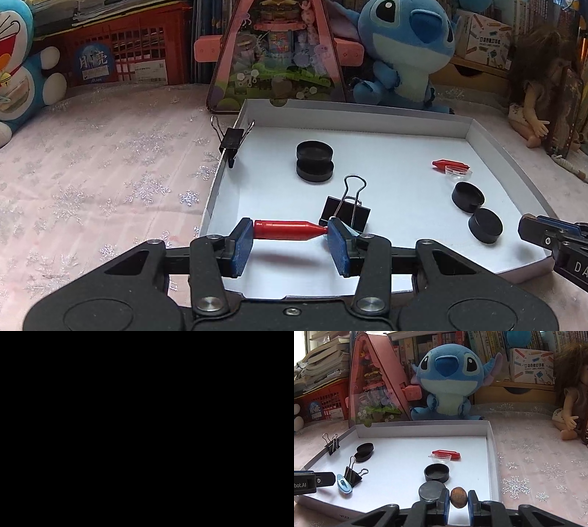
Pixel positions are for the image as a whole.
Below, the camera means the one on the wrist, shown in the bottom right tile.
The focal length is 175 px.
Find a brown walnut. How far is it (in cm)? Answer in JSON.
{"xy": [458, 497], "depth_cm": 13.5}
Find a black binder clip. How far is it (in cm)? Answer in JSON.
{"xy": [353, 476], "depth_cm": 21.6}
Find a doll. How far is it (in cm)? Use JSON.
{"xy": [577, 396], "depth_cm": 32.3}
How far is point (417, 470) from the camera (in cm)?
24.7
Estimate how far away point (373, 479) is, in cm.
23.2
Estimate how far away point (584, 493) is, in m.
0.187
